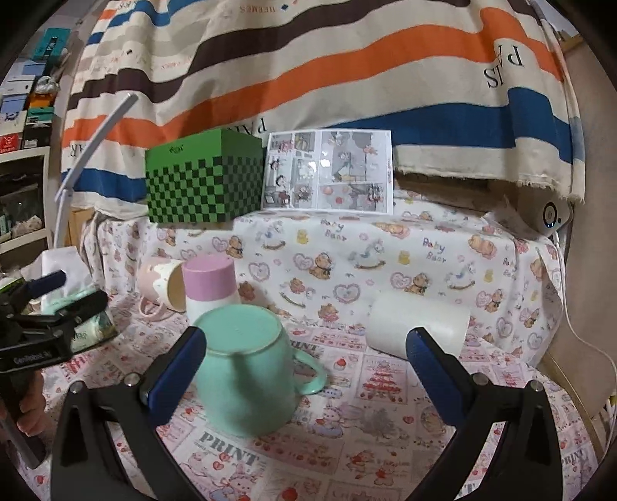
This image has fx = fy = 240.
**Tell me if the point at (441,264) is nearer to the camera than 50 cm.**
Yep.

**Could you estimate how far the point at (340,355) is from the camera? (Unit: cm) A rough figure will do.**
26 cm.

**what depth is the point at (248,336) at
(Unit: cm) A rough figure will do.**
16 cm.

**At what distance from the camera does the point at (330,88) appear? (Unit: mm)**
339 mm.

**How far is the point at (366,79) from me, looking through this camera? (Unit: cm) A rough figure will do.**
32 cm.

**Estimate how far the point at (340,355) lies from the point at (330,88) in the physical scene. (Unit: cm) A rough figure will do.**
42 cm.

